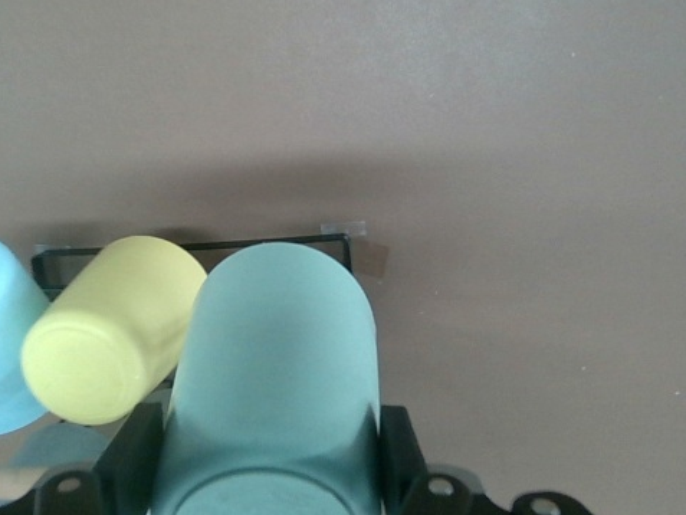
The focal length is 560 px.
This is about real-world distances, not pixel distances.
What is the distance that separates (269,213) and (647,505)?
1.171ft

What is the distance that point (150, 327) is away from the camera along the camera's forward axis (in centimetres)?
25.5

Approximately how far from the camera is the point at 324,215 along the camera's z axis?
37.9 centimetres

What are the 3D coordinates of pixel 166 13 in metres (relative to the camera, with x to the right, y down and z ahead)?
(-0.114, -0.157, 0.343)

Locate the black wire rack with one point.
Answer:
[199,251]

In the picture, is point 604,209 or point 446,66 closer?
point 446,66

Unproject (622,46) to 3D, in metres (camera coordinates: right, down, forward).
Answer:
(0.172, -0.130, 0.344)

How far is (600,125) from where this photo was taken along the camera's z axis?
14.10 inches

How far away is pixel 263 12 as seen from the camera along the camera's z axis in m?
0.342

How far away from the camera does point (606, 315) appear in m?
0.395

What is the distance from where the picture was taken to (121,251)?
292 mm

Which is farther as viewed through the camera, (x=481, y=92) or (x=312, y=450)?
(x=481, y=92)

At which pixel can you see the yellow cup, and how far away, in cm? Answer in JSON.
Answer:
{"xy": [114, 328], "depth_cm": 23.9}

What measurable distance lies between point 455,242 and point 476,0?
0.154m

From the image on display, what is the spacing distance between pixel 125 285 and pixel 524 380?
286mm

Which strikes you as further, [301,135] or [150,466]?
[301,135]

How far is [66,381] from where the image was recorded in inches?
9.52

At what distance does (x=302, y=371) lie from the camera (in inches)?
5.79

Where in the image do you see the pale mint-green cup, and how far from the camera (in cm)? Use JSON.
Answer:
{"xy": [272, 357], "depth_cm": 15.0}
